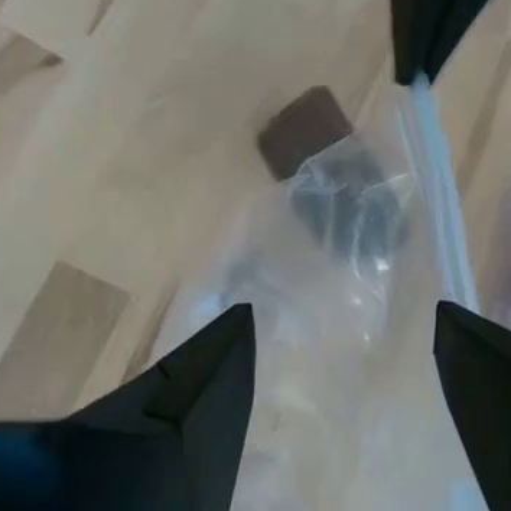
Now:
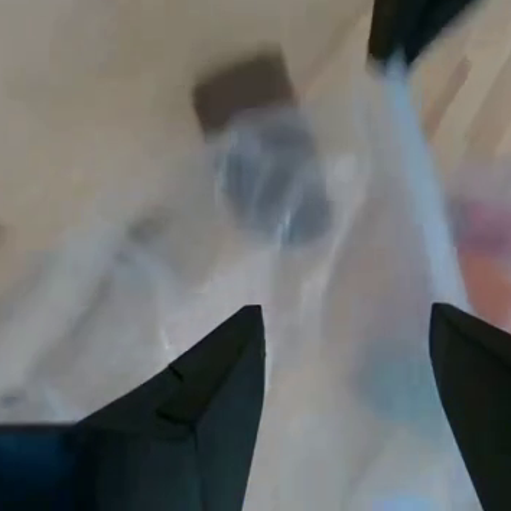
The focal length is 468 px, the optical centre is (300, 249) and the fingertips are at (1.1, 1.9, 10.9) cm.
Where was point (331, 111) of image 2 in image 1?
[383, 127]
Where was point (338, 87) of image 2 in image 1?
[382, 105]
